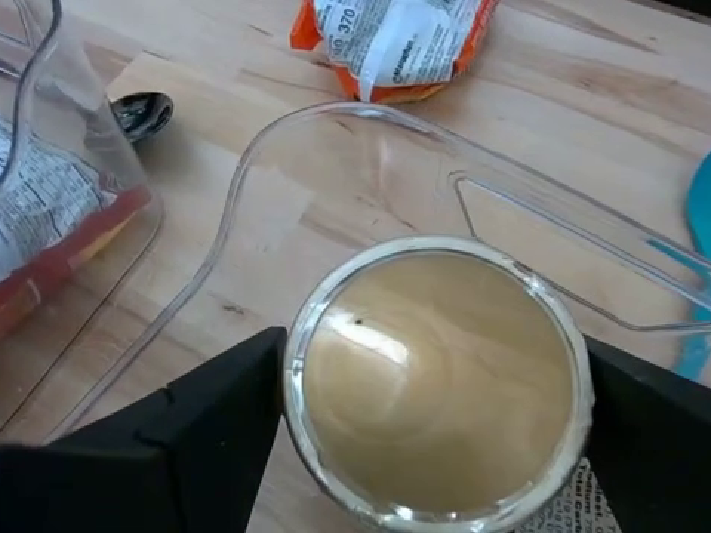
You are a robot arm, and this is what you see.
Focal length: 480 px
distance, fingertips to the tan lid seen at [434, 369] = 2.6 centimeters
